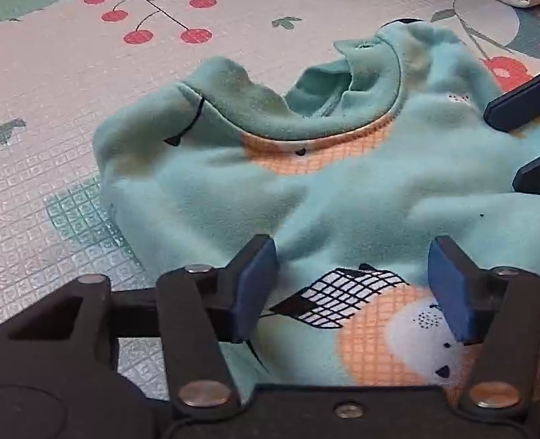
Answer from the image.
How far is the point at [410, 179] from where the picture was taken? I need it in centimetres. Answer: 18.0 centimetres
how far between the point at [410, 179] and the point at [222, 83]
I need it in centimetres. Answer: 8.7 centimetres
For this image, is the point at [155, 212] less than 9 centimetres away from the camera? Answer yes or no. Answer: no
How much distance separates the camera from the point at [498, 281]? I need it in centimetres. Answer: 9.8 centimetres
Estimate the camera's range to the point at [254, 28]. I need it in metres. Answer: 0.359 metres
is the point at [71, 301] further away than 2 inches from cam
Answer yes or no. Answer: yes
